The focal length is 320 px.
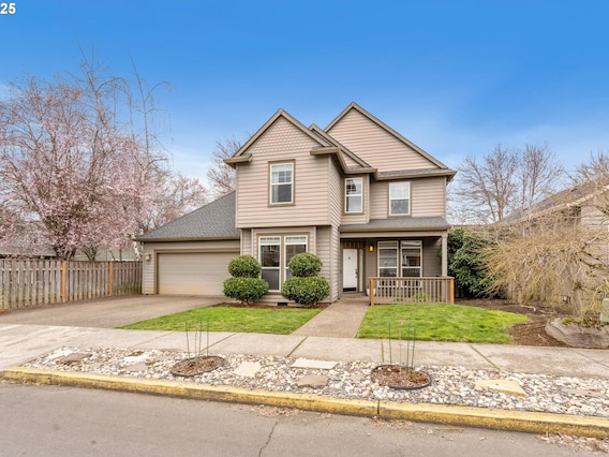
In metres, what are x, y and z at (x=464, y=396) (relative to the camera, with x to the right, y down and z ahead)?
(1.82, 1.91, 3.62)

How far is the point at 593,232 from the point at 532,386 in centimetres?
397

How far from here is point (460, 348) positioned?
5547mm

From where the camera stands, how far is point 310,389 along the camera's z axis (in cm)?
387

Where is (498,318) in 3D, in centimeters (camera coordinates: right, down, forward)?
(488, 226, 801)

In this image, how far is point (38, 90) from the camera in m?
12.4

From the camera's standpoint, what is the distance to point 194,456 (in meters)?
2.75

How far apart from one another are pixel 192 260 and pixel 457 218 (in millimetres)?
20462

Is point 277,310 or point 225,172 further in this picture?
point 225,172

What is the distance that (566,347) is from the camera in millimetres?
5720

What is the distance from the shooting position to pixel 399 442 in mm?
2938

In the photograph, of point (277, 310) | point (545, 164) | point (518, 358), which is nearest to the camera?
point (518, 358)

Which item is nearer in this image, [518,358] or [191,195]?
[518,358]

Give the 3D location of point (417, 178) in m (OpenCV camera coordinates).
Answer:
(4.67, -2.05, 13.16)

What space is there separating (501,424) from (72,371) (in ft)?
18.0

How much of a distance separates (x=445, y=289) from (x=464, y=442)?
8.32 m

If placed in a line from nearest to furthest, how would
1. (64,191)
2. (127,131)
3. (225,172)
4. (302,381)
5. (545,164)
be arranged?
1. (302,381)
2. (64,191)
3. (127,131)
4. (545,164)
5. (225,172)

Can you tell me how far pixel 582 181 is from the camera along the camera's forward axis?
8.75 metres

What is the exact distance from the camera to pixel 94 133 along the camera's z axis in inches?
539

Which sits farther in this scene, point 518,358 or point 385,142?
point 385,142

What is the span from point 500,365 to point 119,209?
48.2 ft

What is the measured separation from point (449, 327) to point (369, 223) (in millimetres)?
6214

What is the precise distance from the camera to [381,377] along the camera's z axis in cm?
419
